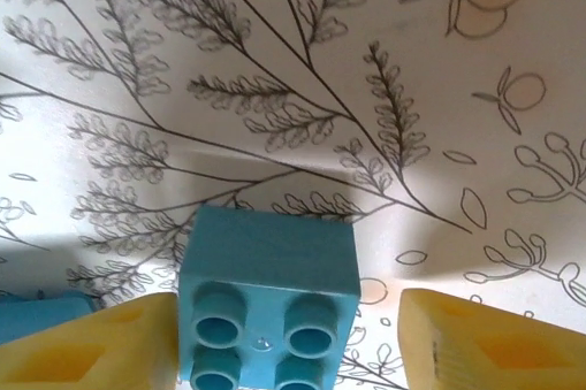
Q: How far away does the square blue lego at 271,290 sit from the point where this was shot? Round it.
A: 3 in
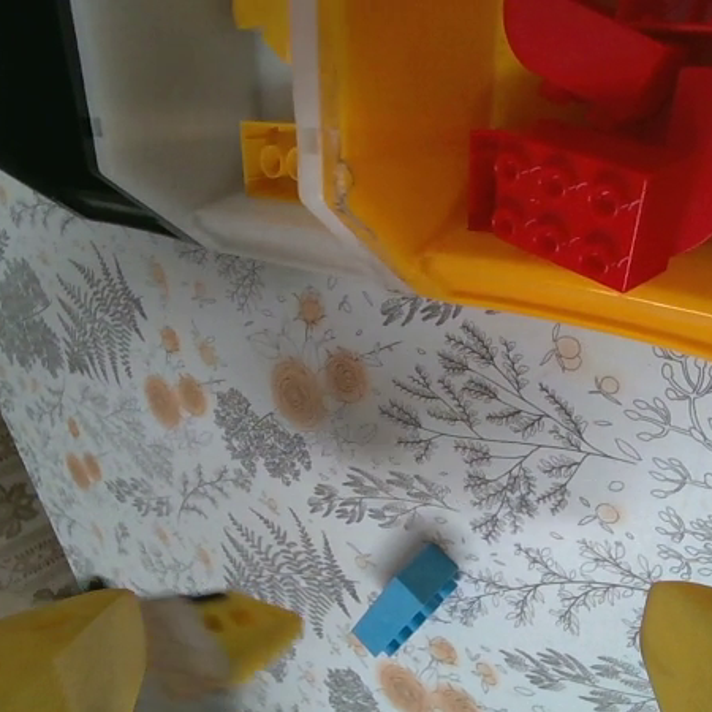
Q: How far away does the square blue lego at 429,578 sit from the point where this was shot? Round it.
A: 12 in
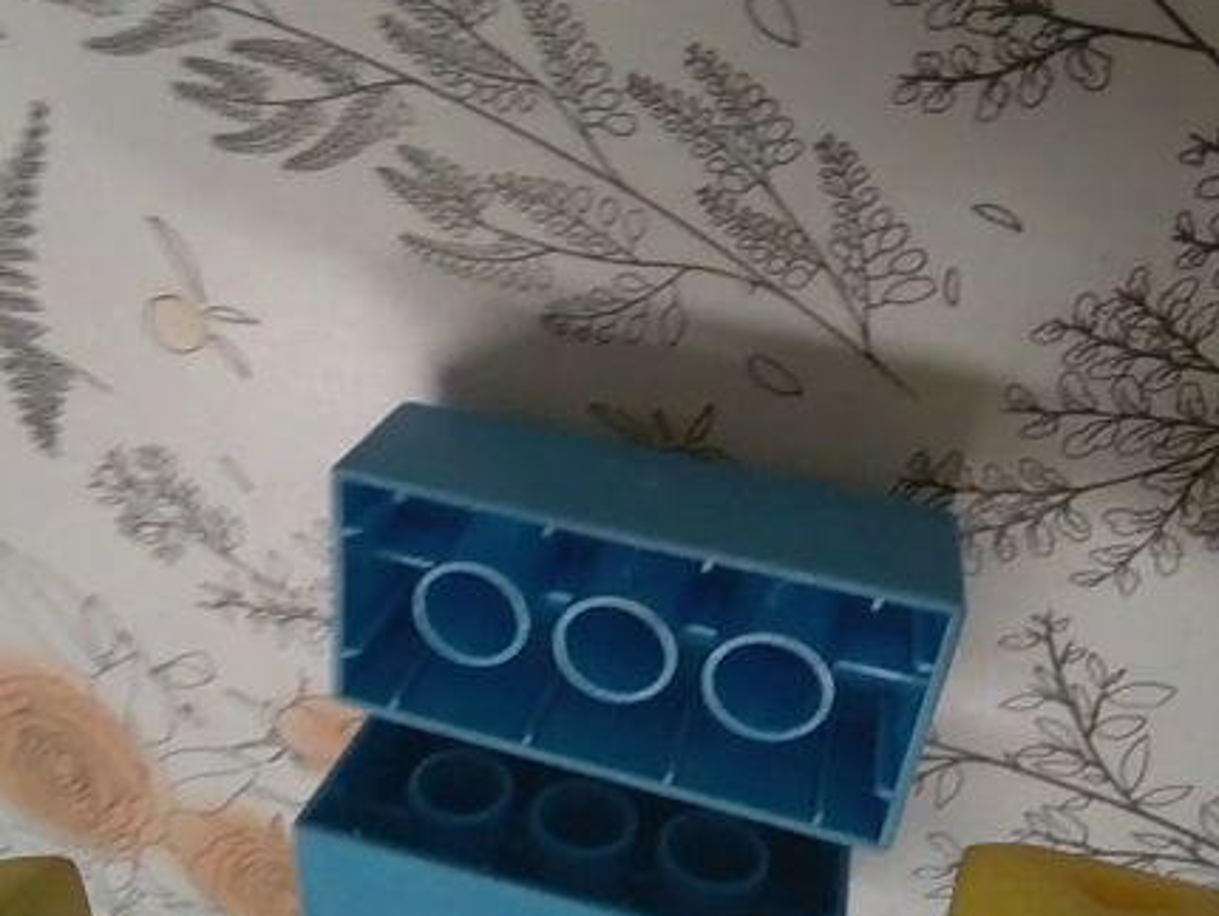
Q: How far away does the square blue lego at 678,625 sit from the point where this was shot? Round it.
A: 4 in
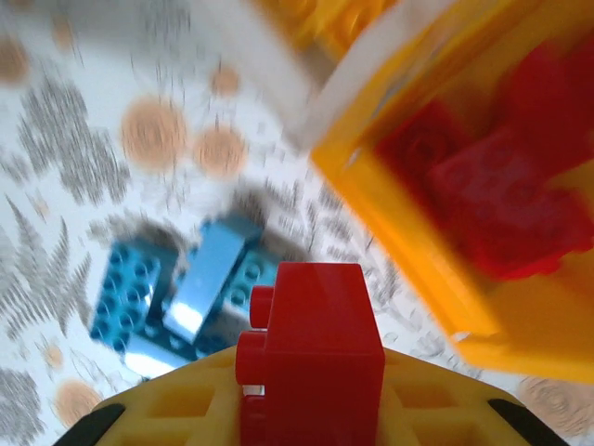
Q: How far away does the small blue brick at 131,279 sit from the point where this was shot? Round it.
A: 8 in
